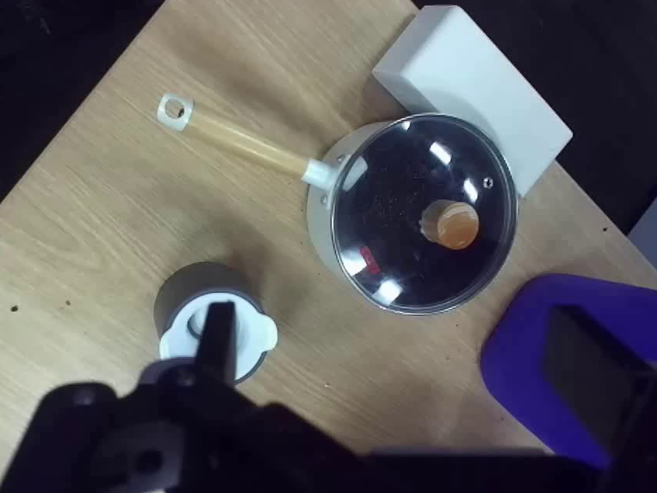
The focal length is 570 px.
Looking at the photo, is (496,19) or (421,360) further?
(496,19)

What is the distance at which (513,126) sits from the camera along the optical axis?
523mm

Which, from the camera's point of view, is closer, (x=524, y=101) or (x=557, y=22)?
(x=524, y=101)

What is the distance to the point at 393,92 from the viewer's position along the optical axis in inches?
21.08

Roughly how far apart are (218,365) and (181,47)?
1.382ft

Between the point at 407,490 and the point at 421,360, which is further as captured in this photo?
the point at 421,360

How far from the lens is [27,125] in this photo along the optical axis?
1110 mm

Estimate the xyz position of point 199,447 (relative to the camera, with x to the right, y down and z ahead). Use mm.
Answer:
(-23, 36, 100)

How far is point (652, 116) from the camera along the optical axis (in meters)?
1.580

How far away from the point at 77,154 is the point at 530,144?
0.399 m

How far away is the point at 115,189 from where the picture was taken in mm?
479

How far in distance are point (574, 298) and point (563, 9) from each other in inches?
45.07

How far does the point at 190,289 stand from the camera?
1.472 ft

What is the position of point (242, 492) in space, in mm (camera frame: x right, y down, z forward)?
(-15, 42, 95)

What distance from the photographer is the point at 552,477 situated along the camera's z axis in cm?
9.3

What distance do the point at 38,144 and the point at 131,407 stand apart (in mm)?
1176

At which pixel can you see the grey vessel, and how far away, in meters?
(180, 286), 0.468 meters

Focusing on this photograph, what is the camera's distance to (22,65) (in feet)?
3.581
